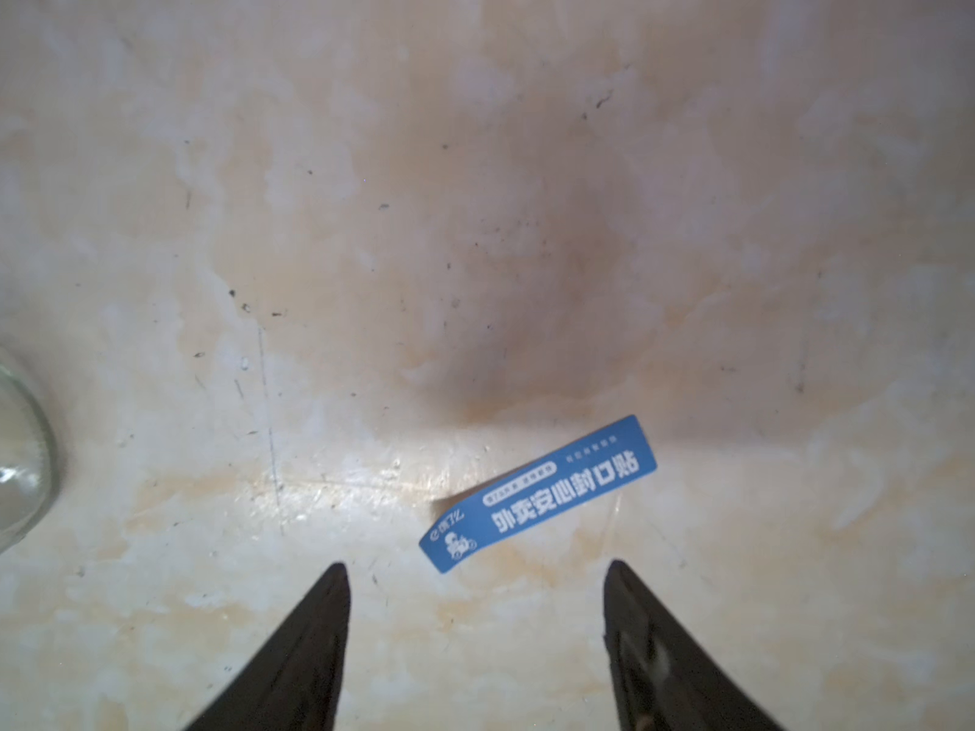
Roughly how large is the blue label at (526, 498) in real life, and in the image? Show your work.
True span ~ 8.2 cm
Edge pixels: (422, 549), (646, 440)
Span in the image = sqrt((646 - 422)**2 + (549 - 440)**2) = 249 px
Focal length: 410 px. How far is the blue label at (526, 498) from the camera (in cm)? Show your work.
Distance from the camera = focal length * true span / span in the image = 410 * 8.2 / 249 = 13.5 cm
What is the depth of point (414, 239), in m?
0.122
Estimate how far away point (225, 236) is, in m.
0.125
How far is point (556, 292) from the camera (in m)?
0.124
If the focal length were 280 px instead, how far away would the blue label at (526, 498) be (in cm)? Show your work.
Distance from the camera = focal length * true span / span in the image = 280 * 8.2 / 249 = 9.2 cm
